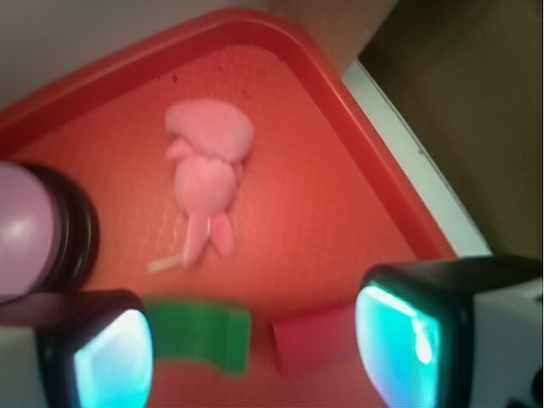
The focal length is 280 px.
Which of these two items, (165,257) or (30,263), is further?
(165,257)

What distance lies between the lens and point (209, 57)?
0.622 ft

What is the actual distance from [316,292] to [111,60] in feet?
0.626

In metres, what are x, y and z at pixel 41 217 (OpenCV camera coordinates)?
(-0.103, 0.004, 0.126)

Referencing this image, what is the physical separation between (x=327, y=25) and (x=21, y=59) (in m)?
0.177

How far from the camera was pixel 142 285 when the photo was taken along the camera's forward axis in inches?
6.23

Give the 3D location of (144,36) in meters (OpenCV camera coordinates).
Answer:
(-0.072, -0.108, 0.168)

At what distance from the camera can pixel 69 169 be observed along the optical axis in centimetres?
16.3

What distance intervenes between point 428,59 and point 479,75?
0.037 m

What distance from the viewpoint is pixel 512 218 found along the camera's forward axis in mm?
189

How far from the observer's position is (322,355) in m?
0.153

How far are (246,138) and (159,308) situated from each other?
10.1 cm

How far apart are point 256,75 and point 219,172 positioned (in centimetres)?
9.0

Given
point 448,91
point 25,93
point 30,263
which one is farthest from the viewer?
point 448,91

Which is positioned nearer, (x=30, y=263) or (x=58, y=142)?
(x=30, y=263)

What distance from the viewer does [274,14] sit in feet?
0.626

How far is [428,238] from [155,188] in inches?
7.05

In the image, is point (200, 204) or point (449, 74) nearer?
point (200, 204)

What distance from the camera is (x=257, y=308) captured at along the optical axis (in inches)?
6.55

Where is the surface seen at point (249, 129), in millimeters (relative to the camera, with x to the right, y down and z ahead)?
(-5, -43, 154)

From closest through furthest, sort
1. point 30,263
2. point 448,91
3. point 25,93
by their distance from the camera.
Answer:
point 30,263 → point 25,93 → point 448,91

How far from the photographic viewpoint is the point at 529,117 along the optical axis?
0.496 ft

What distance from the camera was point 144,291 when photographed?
0.518 feet
